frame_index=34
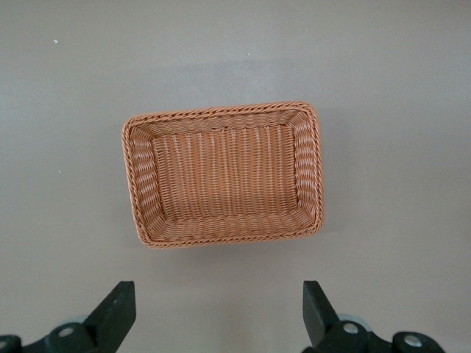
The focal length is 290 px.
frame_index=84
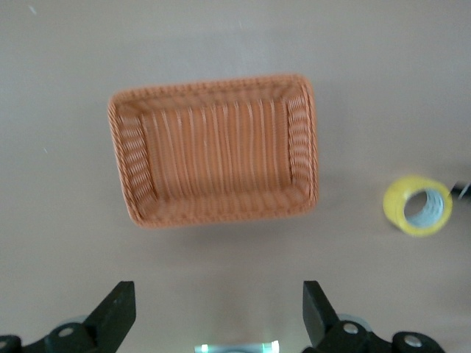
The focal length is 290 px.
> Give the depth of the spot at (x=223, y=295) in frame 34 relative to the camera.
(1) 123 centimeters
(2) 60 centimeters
(2) 60 centimeters
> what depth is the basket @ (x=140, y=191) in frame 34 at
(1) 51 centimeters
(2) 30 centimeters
(1) 51 centimeters
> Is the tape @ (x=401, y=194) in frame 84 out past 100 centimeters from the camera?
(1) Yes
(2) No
(2) No
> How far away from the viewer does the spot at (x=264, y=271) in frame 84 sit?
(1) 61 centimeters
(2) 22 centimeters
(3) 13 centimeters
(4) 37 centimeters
(1) 61 centimeters
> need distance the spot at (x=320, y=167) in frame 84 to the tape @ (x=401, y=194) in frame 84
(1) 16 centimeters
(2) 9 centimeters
(1) 16 centimeters
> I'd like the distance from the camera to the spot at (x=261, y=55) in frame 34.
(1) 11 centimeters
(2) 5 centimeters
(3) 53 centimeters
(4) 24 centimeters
(3) 53 centimeters
